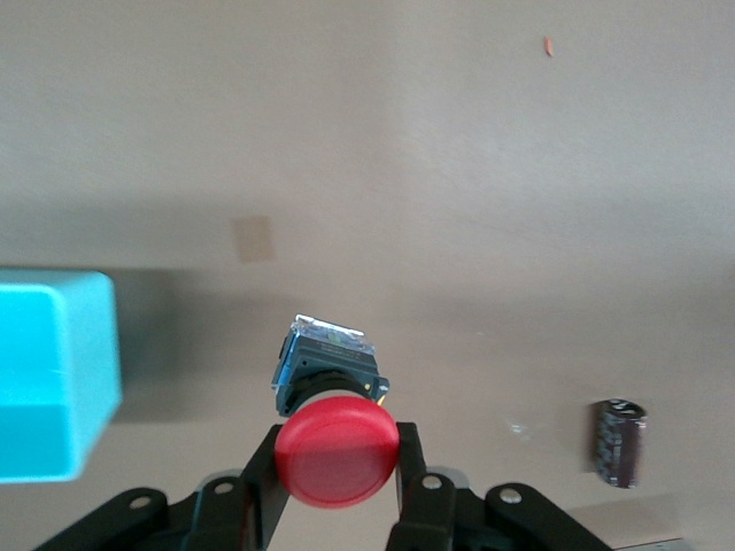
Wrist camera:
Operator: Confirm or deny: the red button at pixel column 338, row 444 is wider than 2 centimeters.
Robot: yep
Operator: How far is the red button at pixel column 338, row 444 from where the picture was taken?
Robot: 12.9 centimeters, roughly.
